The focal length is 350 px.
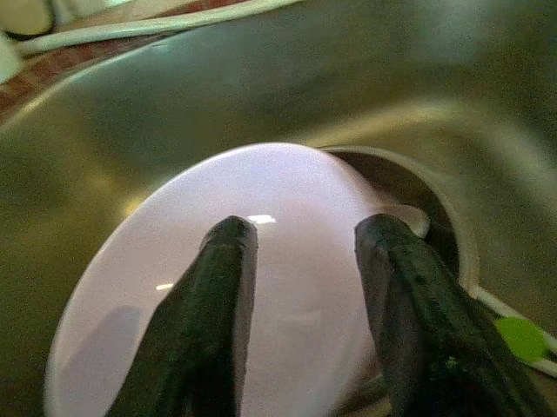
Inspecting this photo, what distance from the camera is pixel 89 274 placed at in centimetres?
18.0

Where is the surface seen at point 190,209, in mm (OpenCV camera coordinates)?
(-50, 4, 199)

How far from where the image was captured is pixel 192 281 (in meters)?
0.068

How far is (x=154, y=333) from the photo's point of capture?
0.061m

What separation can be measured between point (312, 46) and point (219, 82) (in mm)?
81

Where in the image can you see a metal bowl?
[434, 204]

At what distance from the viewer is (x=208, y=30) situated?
0.857ft

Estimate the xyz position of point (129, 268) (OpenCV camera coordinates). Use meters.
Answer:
(-0.079, 0.035, 0.185)

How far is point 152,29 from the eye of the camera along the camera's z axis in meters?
0.260

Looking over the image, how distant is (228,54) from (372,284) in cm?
24.2

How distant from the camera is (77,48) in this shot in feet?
0.890

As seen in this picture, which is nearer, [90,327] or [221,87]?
[90,327]

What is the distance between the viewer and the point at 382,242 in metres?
0.082

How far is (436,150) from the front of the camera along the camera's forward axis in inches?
11.94

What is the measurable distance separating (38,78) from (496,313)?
35.8 centimetres

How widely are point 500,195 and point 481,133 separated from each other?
60mm

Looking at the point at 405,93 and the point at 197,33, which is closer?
the point at 197,33

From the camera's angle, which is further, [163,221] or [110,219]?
[110,219]
